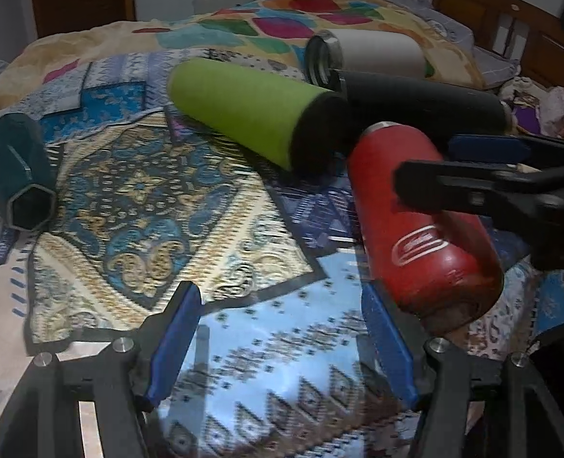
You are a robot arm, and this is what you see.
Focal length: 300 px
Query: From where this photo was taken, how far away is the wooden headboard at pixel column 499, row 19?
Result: 80.5 centimetres
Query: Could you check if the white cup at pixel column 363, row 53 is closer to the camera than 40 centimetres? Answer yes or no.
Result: yes
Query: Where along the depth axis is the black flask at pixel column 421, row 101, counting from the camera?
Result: 21.1 centimetres
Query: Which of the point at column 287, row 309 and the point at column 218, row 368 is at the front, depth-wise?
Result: the point at column 218, row 368
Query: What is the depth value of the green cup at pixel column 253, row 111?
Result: 19.0 centimetres
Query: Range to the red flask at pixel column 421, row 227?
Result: 11.0 centimetres
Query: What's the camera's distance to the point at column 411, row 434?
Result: 11.2 centimetres
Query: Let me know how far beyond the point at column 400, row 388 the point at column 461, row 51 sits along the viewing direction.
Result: 72.3 centimetres
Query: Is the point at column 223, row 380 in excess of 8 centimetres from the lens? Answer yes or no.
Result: yes
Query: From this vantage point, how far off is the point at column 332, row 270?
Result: 15.9 centimetres
